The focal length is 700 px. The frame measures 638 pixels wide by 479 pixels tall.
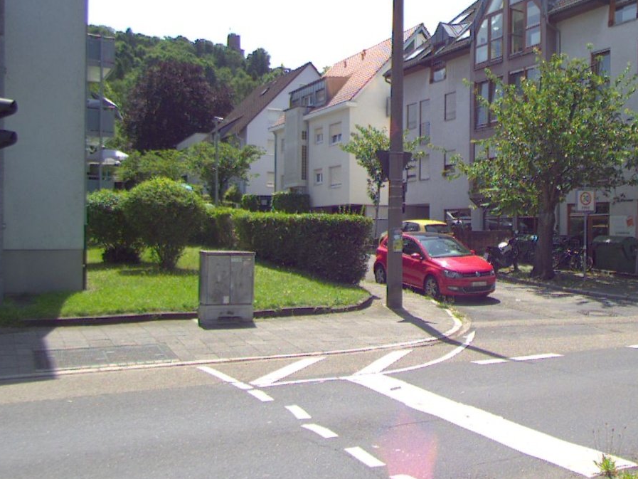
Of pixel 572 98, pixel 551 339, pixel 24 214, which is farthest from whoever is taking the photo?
pixel 572 98

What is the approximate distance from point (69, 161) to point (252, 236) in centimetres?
789

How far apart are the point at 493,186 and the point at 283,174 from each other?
27.8 metres

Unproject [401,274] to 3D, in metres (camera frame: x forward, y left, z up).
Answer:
(17.52, -2.10, -0.84)

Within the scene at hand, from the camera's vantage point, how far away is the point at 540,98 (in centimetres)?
1978

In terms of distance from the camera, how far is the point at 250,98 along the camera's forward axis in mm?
69992

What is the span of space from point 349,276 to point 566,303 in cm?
506

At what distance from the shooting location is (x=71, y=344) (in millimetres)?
9847

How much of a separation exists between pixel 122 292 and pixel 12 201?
102 inches

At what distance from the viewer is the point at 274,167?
5632 cm

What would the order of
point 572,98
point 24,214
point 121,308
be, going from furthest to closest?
point 572,98 > point 24,214 > point 121,308

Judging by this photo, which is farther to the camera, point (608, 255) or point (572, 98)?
point (608, 255)

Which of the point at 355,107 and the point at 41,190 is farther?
the point at 355,107

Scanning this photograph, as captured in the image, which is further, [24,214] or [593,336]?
[24,214]

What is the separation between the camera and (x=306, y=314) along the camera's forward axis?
41.3 ft

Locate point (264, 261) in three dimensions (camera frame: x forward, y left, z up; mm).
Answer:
(19332, 1417, -575)

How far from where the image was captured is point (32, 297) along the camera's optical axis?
12.3 meters

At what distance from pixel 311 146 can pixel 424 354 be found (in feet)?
136

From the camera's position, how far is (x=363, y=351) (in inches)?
377

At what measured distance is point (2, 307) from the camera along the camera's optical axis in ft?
37.5

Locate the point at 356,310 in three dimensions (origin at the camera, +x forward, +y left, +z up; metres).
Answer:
(13.43, -0.74, -1.31)

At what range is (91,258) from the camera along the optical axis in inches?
767

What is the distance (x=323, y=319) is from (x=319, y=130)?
37378 mm
